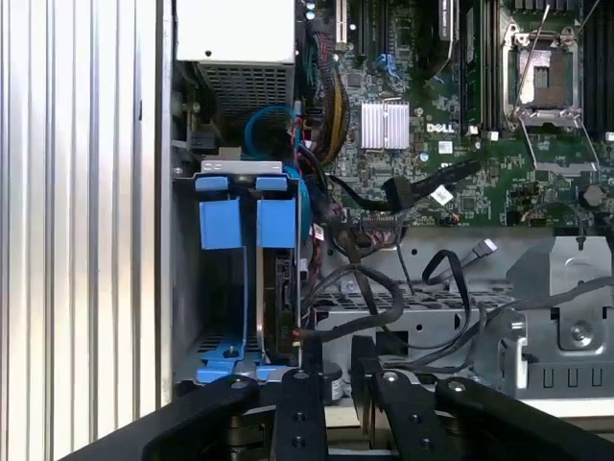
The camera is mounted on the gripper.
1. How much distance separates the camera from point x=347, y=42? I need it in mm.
Point x=347, y=42 sits about 346 millimeters away.
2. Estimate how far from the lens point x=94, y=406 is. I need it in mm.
It's 356 millimeters away.
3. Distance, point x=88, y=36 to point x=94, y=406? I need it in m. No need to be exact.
Straight line: 0.35 meters.
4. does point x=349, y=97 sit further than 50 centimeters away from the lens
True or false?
False.
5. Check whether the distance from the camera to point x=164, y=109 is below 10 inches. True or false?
True.
